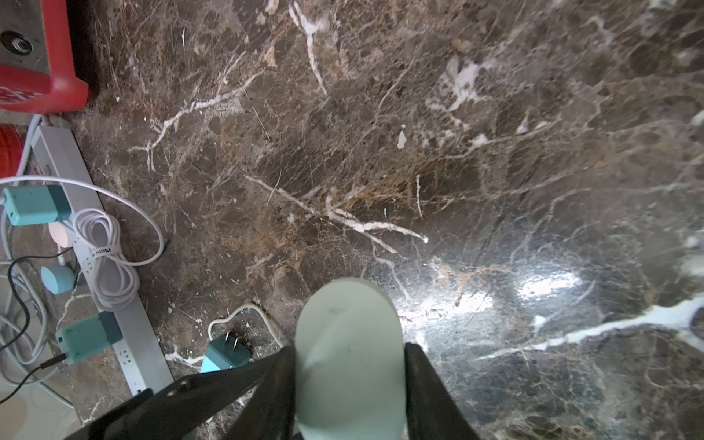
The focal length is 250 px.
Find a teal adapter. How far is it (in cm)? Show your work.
Position in the image: (94, 333)
Edges: (82, 320), (95, 354)
Span in the image = √((95 - 82)² + (354 - 320)²) = 36 px
True span ≈ 4.2 cm
Depth = focal length × true span / span in the image = 250 × 4.2 / 36 = 29.2 cm
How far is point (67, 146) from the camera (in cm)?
34.2
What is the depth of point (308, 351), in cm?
8.7
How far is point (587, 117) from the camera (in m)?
0.13
